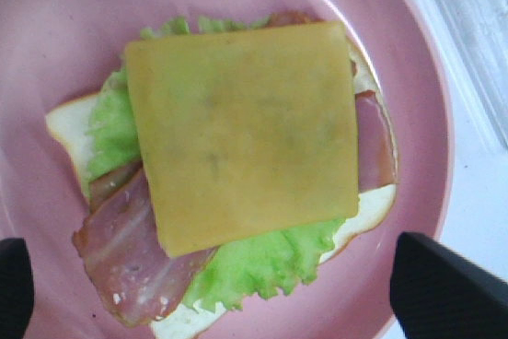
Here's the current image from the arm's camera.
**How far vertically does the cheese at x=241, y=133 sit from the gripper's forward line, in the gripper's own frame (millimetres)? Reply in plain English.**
The cheese at x=241, y=133 is 16 mm up.

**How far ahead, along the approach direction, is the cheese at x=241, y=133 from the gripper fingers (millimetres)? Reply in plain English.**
Approximately 64 mm.

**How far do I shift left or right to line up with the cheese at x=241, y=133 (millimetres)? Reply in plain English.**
That's 12 mm right.

